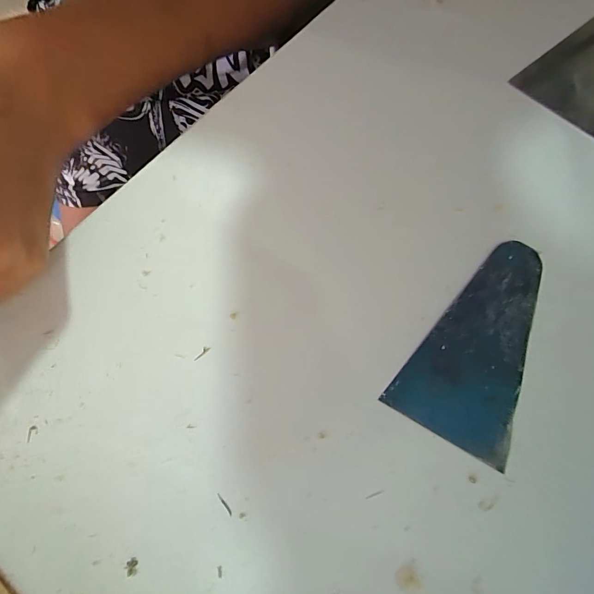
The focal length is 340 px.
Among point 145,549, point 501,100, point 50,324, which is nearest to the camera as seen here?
point 145,549

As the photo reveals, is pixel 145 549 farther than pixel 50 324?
No

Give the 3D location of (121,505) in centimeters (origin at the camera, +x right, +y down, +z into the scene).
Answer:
(-6.8, 8.1, 13.3)

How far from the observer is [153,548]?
12.8cm

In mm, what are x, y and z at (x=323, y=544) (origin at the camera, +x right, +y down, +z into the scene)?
(10, 93, 128)

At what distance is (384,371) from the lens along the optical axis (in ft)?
0.474

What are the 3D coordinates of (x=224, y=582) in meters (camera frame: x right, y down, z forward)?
(-0.027, 0.106, 0.126)

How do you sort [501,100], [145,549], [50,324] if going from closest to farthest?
[145,549] < [50,324] < [501,100]

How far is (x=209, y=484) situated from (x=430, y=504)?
8.7 centimetres

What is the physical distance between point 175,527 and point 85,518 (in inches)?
1.38

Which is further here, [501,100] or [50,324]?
[501,100]

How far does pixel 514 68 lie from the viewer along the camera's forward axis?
0.190 meters

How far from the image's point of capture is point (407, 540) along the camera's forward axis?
0.428 feet

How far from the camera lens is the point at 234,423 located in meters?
0.140

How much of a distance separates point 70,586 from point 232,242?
14.6 cm

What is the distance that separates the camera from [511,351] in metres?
0.149

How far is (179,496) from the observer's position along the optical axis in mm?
133

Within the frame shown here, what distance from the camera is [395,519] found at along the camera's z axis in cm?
13.2

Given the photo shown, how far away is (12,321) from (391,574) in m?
0.186

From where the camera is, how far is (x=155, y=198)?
0.165 meters

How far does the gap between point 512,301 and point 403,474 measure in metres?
0.089

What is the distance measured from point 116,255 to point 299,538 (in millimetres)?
142
